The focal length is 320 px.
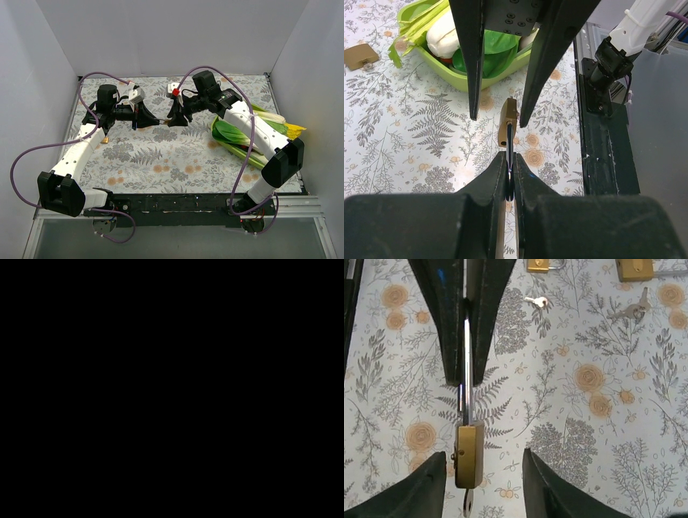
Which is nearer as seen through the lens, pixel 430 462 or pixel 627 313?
pixel 430 462

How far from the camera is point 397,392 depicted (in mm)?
418

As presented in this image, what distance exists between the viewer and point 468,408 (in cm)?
13.5

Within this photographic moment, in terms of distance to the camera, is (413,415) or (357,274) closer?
(413,415)

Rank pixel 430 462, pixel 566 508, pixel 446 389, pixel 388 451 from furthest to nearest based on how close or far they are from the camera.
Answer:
pixel 446 389 > pixel 388 451 > pixel 430 462 > pixel 566 508

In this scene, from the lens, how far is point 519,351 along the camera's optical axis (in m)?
0.45

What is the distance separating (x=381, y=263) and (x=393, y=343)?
0.14 m

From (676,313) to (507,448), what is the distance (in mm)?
312

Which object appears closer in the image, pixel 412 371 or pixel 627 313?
pixel 412 371

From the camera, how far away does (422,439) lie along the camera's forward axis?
1.310 feet

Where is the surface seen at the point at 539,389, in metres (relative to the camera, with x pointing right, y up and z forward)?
(0.031, -0.003, 0.433)

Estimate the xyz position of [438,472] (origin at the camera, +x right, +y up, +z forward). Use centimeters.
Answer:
(-2.9, -3.2, 11.7)

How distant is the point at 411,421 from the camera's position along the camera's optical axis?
0.41 m

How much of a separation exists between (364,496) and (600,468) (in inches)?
11.80

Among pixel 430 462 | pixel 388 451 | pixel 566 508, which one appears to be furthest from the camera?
pixel 388 451

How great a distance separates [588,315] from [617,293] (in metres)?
0.06

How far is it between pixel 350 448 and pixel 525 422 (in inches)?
9.09

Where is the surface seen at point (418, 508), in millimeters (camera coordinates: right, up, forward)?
(-27, -32, 82)

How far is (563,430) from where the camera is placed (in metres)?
0.42

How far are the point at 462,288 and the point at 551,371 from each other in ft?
1.08

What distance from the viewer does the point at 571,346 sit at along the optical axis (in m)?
0.46

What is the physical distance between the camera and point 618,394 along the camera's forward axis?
439 mm

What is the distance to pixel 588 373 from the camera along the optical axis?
1.463ft
